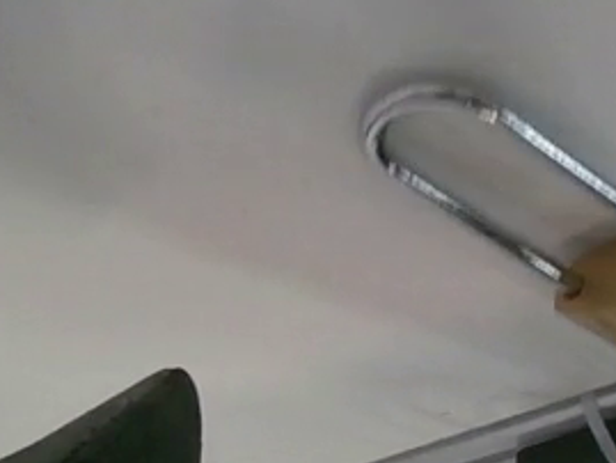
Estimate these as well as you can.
The depth of point (523, 161) is 5.8 inches.
distance from point (46, 53) to point (35, 108) is roughly 0.6 inches
The camera sees point (541, 65) at a depth of 5.1 inches.
Depth-wise, point (88, 200) exceeds point (46, 53) by 1.3 inches.
Point (35, 108) has a depth from the camera of 6.1 inches.
The estimated depth of point (541, 367) from the camera is 8.5 inches.
The 3D distance between point (523, 161) and point (88, 200) comes to 2.9 inches.
Measured in 3D, the distance from point (152, 331) to point (541, 65) is 4.8 inches.
